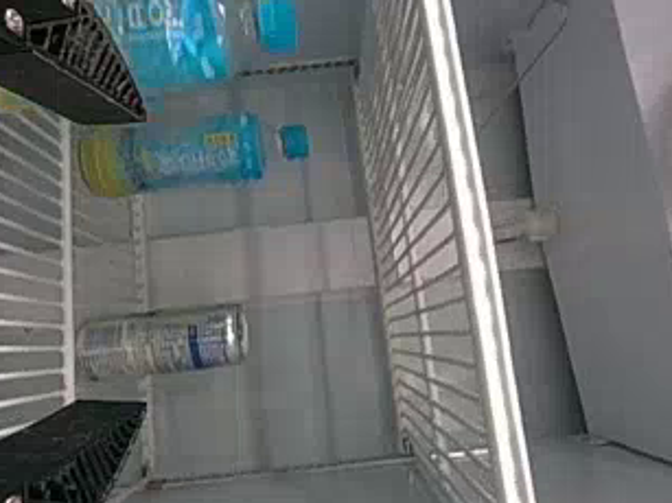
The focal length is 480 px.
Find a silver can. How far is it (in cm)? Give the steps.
Location: (189, 340)
Endpoints: (76, 349), (246, 336)
Size in pixels = sqrt((246 - 76)^2 + (349 - 336)^2) = 170 px
Physical size: about 13.5 cm
Distance from the camera = focal length * physical size / size in pixels = 480 * 13.5 / 170 = 38.1 cm
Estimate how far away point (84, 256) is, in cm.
48.1
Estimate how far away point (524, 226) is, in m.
0.521
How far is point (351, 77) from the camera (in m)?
0.587
